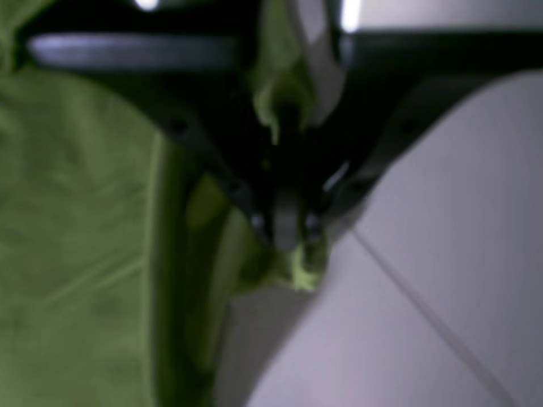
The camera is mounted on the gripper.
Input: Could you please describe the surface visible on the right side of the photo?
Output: It is a plain, pale greyish surface with a thin diagonal line running across it.
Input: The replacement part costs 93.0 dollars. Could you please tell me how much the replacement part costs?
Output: 93.0 dollars
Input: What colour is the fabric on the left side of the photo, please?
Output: The fabric is olive green.
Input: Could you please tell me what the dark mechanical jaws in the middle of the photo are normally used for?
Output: Gripping and picking up objects.
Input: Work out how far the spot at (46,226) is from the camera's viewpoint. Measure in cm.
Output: ~15.8 cm
